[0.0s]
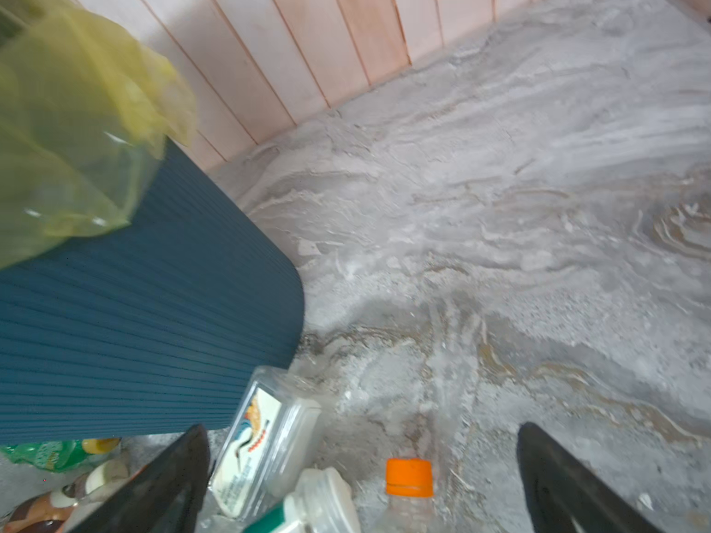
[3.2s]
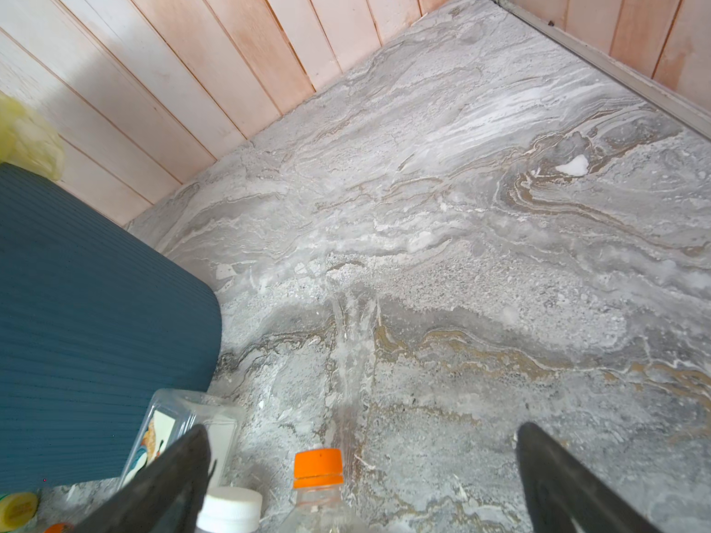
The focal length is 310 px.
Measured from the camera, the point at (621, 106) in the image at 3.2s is 24.4 cm away.
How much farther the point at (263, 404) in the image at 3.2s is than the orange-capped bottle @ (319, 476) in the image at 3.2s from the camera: 8.1 cm.
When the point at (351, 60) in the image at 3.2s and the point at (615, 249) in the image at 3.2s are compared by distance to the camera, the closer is the point at (615, 249) in the image at 3.2s.
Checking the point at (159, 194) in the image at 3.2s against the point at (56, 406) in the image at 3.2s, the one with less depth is the point at (56, 406) in the image at 3.2s.
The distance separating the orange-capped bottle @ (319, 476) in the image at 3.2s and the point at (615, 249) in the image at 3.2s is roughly 23.4 cm.
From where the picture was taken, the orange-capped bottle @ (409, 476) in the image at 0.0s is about 19.0 cm away.
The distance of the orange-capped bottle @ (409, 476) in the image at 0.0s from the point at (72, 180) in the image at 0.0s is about 22.4 cm.
